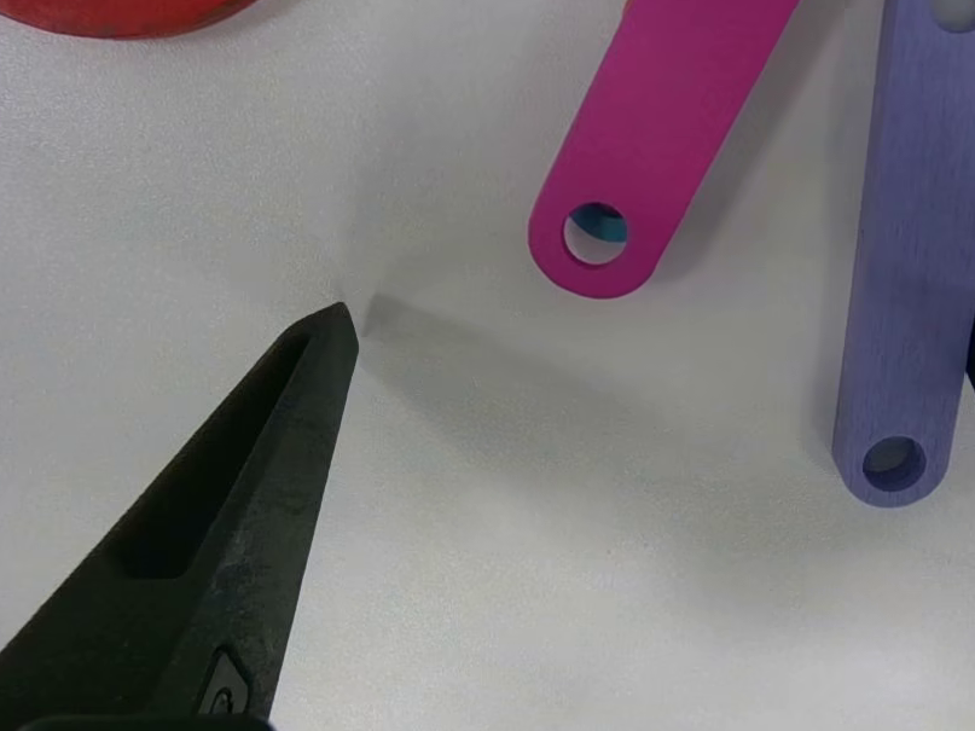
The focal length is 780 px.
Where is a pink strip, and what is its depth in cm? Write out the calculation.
Pixel: (674, 102)
Edges: (602, 58), (731, 127)
Apparent span = sqrt((731 - 602)**2 + (127 - 58)**2) = 146 px
Physical span ~ 2.0 cm
Distance from the camera = focal length * physical span / apparent span = 780 * 2.0 / 146 = 10.7 cm
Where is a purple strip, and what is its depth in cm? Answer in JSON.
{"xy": [928, 233], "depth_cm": 11.7}
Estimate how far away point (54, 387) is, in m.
0.132
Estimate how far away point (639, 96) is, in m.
0.109
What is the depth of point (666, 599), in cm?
14.6
